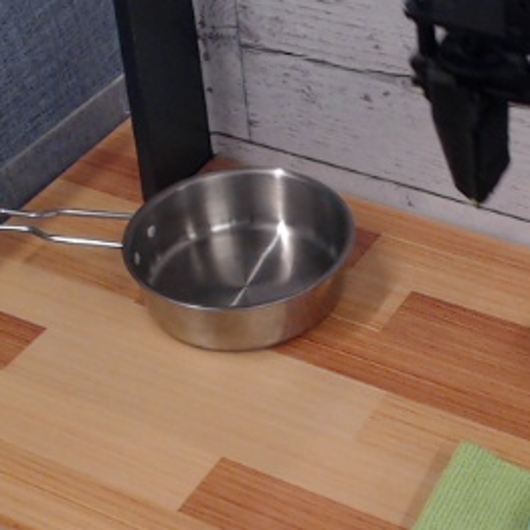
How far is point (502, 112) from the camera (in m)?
0.416
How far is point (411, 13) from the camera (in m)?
0.383
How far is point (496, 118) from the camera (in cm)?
41.2
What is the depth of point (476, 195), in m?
0.415
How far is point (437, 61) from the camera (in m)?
0.387
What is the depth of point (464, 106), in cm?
38.8
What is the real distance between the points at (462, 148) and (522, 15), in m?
0.055
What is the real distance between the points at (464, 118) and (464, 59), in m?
0.018
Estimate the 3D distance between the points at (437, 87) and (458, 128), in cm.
1.5
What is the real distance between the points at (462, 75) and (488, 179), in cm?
4.5
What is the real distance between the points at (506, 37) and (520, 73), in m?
0.020
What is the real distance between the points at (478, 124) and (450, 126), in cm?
1.0
